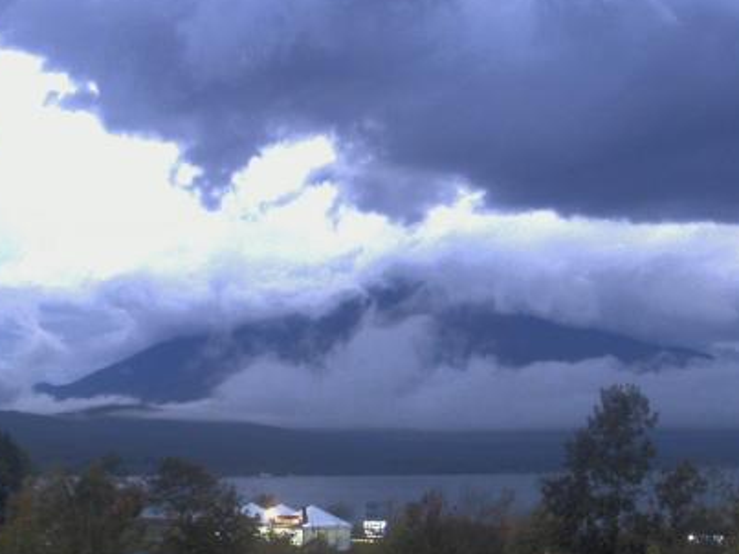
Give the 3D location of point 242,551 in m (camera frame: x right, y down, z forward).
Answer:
(-2.73, 5.91, 29.29)

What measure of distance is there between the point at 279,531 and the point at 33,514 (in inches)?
850

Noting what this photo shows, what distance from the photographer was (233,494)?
3391cm

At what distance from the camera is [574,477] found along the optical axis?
3263 cm

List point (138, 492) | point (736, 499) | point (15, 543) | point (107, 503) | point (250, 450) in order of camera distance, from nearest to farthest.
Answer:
point (15, 543) < point (736, 499) < point (107, 503) < point (138, 492) < point (250, 450)

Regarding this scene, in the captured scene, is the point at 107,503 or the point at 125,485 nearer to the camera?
the point at 107,503

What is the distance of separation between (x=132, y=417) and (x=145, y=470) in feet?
106

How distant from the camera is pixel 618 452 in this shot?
1302 inches

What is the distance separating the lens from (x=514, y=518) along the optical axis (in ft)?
128

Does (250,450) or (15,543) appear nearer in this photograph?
(15,543)

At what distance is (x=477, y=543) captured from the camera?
2976 centimetres

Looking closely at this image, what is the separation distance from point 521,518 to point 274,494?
27.8m

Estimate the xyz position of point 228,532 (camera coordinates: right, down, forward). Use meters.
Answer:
(-3.20, 5.80, 30.80)

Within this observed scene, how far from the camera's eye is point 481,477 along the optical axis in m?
75.3

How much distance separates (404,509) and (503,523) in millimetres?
2979

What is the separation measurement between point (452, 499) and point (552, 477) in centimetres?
571

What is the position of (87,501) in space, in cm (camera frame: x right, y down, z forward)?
(-441, 351, 2134)

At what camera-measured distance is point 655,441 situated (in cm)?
3466

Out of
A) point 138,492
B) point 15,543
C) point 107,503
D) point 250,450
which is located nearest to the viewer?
point 15,543

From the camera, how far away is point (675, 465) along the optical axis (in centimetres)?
3262

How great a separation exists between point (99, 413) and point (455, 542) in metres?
39.0

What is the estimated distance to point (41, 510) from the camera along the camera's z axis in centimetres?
1723

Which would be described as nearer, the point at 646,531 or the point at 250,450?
the point at 646,531
